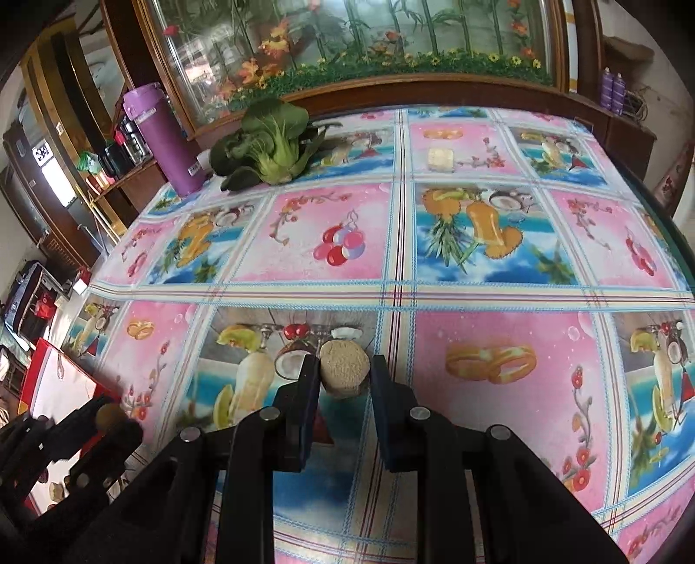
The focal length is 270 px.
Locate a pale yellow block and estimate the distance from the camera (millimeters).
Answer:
[441,159], 229 millimeters

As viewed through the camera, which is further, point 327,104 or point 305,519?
point 327,104

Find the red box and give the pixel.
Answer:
(41, 360)

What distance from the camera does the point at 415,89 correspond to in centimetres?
79.8

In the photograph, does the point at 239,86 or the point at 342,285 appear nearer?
the point at 342,285

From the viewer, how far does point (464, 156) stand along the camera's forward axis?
0.839 feet

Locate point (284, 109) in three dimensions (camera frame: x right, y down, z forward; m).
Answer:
(-0.071, -0.218, 0.256)

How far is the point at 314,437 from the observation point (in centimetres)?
12.2

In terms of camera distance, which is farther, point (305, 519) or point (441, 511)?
point (305, 519)

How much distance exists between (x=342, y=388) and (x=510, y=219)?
0.185 meters

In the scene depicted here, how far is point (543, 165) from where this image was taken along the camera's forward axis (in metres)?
0.225

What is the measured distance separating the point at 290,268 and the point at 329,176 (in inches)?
5.49

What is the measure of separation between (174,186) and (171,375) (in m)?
0.354

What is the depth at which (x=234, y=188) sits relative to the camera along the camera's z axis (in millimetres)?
307

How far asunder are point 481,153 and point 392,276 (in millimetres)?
217

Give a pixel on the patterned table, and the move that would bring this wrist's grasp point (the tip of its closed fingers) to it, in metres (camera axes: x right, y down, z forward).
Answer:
[478,300], offset (0.080, -0.032, 0.019)

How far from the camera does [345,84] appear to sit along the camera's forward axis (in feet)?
2.707

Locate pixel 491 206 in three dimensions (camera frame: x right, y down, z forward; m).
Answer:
(0.127, -0.075, 0.197)

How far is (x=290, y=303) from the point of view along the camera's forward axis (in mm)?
178

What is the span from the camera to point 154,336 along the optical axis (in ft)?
0.628
